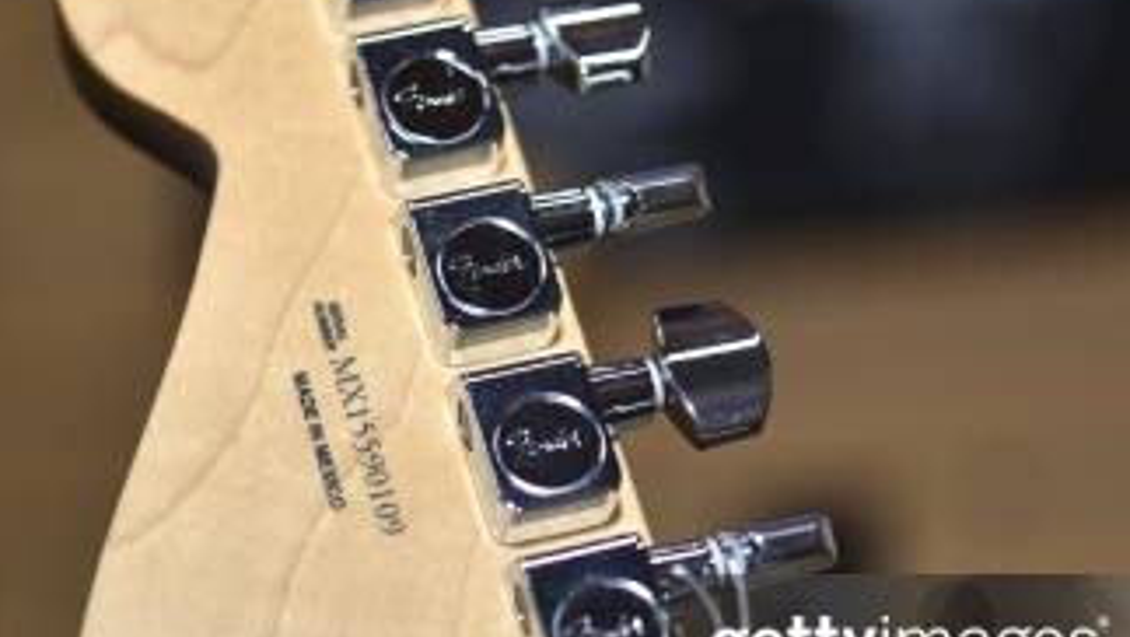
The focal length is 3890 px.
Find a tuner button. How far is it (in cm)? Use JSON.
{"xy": [711, 372], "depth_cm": 49.8}
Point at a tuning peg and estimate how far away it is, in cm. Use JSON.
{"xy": [641, 607], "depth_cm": 48.8}
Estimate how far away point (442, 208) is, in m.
0.51
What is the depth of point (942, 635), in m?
0.49
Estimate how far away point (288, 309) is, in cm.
51.6
